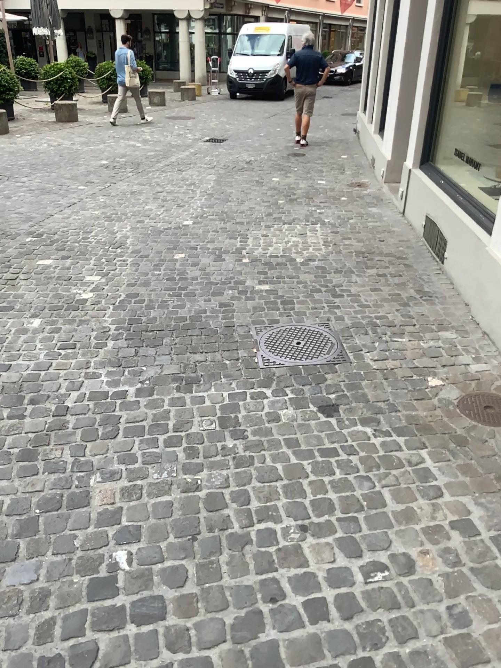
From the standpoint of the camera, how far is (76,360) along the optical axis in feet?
10.2

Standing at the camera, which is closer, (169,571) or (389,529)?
(169,571)

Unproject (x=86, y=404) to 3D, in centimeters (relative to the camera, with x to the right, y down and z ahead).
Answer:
(-80, 38, 271)

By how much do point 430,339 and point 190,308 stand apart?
1.55 metres

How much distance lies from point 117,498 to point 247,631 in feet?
2.44

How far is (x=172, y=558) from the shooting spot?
1872 millimetres

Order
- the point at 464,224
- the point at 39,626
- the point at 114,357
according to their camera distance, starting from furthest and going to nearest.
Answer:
the point at 464,224 → the point at 114,357 → the point at 39,626

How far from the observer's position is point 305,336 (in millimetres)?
3354

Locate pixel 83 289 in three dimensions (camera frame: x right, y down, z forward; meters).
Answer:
(-1.19, -0.27, 3.99)

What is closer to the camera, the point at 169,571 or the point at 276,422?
the point at 169,571

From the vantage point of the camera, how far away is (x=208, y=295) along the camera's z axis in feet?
12.9

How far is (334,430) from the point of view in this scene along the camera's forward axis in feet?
8.28

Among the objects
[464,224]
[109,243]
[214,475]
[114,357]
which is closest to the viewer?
[214,475]

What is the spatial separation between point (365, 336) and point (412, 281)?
3.23 feet

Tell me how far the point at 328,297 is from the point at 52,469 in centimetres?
224

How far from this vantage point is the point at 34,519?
202cm

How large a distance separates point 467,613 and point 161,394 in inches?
65.2

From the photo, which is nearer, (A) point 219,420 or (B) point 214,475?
(B) point 214,475

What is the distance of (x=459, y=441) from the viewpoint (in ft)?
8.03

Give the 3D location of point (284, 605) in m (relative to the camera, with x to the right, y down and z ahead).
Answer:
(0.11, 0.86, 1.71)

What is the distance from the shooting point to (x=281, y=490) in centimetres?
216

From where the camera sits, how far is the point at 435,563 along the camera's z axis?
1.85 meters

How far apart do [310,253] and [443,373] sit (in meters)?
1.97
